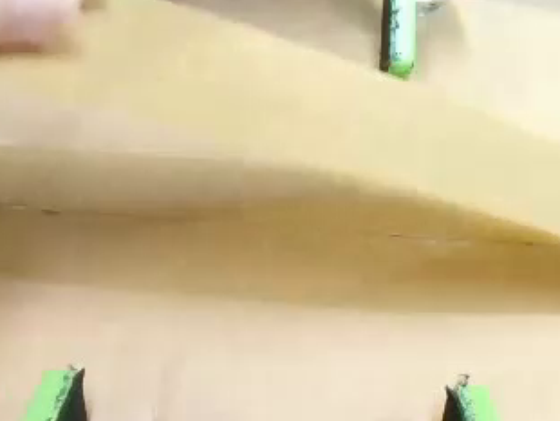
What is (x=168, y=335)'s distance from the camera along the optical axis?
0.160 meters

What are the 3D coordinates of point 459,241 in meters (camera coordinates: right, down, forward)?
(0.052, 0.009, 0.186)

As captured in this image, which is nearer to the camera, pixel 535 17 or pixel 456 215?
pixel 456 215

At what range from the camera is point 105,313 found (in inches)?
6.45

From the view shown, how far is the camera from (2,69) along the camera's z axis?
132 mm

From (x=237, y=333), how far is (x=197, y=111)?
0.054 m

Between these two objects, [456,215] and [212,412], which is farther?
[456,215]

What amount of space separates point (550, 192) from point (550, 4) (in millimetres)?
327

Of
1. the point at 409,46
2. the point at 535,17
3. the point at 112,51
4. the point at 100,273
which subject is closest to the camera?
the point at 112,51

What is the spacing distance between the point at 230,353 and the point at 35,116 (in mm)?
91

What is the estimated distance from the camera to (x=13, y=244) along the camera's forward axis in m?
0.175

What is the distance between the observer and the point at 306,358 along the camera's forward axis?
0.156 meters

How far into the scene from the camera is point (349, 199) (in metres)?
0.182

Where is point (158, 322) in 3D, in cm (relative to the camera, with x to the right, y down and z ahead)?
(-3.1, 2.8, 16.3)

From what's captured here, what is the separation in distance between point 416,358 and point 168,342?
0.205 ft

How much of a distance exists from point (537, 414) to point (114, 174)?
13.0 centimetres

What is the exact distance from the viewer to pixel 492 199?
0.555 ft

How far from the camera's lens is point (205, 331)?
15.9 centimetres

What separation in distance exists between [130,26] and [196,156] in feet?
0.141

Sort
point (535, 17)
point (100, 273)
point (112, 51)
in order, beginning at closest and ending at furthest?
point (112, 51), point (100, 273), point (535, 17)

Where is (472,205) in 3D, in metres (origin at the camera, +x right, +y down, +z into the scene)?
(0.050, -0.002, 0.166)

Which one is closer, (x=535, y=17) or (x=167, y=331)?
(x=167, y=331)

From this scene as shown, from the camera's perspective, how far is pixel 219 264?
0.576ft
